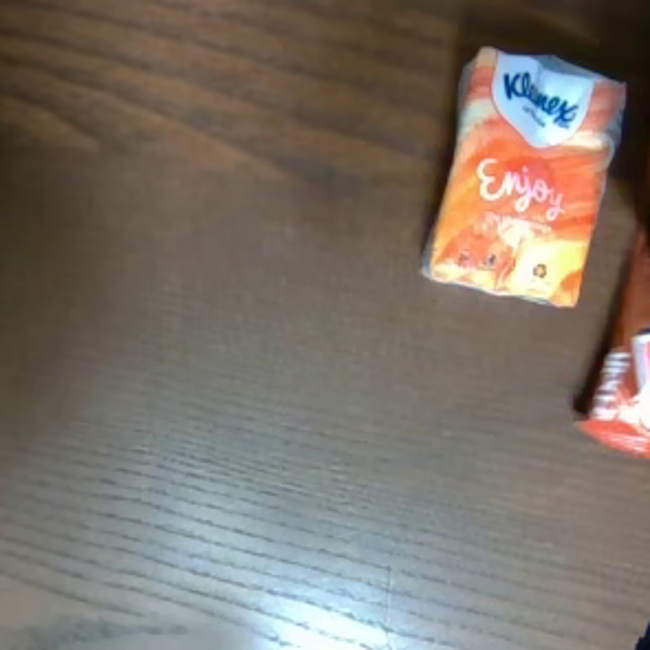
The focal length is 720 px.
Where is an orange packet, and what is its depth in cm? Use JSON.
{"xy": [538, 109], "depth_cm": 22.3}
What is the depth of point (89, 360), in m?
0.28
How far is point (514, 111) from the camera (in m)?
0.22
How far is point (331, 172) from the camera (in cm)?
26.3
